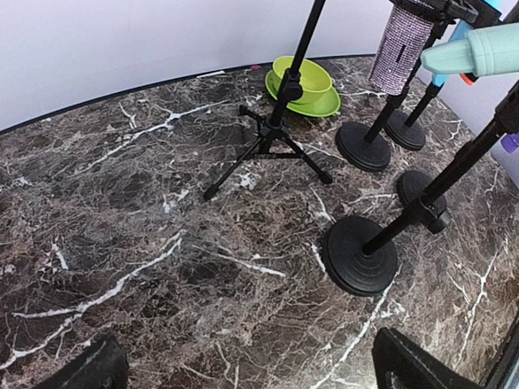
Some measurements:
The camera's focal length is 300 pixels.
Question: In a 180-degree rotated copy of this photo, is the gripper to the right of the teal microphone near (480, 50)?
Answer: yes

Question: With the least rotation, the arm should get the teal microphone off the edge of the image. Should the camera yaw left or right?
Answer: left

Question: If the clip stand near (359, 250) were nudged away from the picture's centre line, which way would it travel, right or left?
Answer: right

